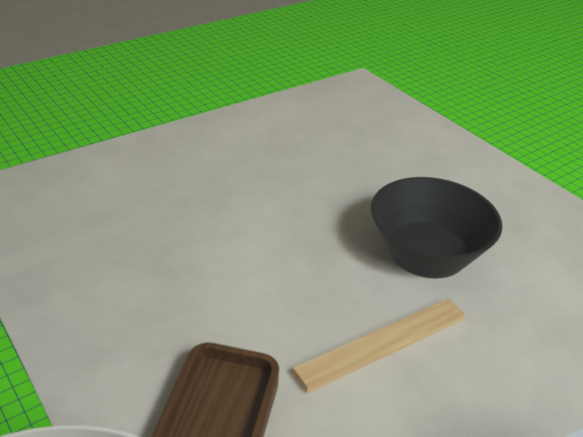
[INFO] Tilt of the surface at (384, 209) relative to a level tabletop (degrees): 64
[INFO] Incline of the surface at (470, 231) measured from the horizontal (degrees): 63
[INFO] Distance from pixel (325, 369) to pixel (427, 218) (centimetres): 14.7
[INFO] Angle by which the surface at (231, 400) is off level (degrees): 0
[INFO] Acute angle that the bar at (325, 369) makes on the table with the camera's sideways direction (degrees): 31
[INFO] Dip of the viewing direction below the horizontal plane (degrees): 38
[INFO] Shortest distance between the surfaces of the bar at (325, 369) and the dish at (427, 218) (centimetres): 1.7
